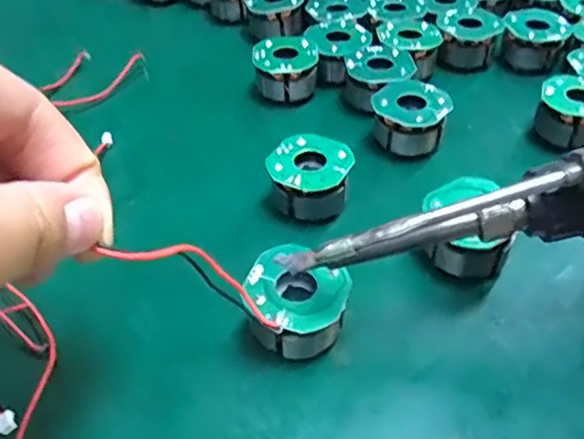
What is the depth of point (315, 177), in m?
0.214
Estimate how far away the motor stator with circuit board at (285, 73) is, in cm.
28.5
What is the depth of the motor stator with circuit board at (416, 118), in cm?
25.4
